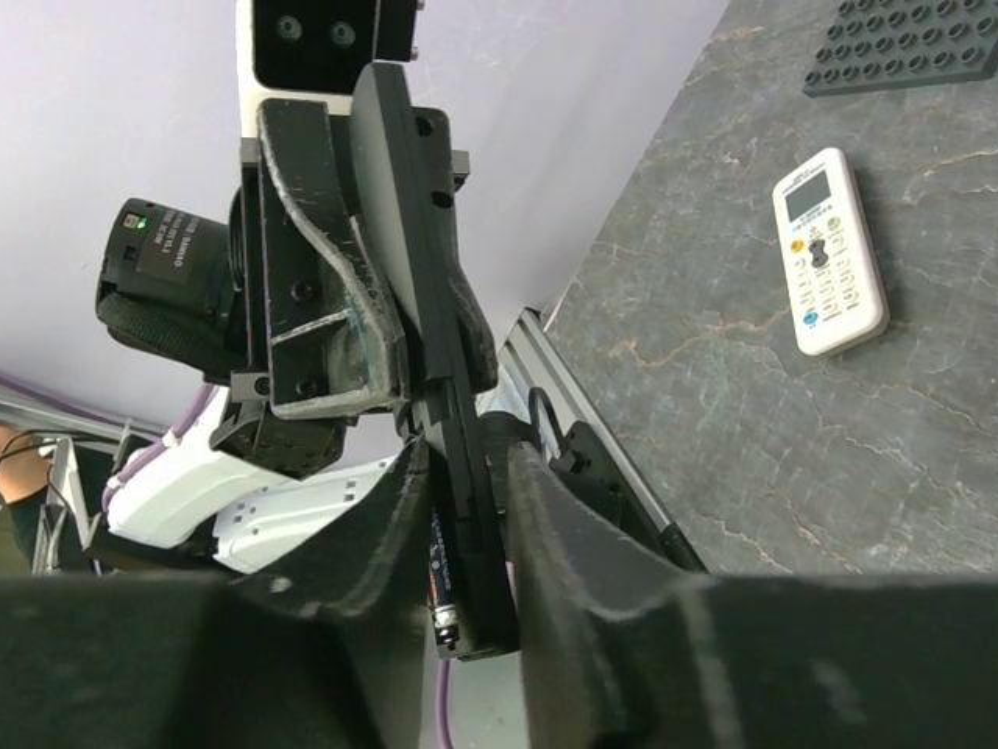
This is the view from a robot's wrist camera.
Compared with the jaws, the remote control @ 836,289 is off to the right.
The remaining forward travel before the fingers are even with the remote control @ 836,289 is 0.193 meters.
